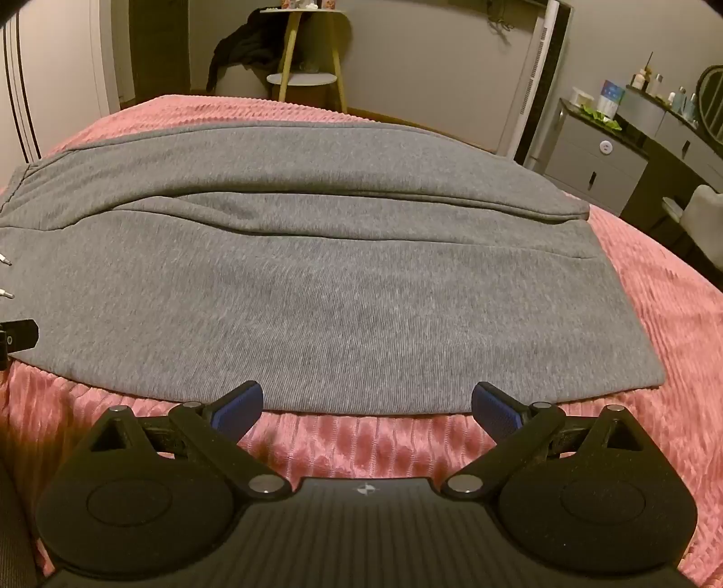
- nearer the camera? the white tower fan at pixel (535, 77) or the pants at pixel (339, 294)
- the pants
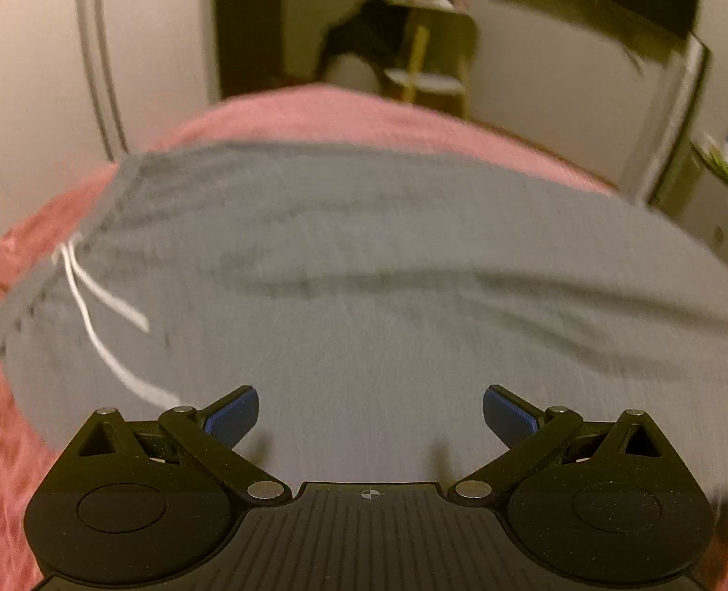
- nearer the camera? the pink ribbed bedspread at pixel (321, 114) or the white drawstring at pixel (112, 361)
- the white drawstring
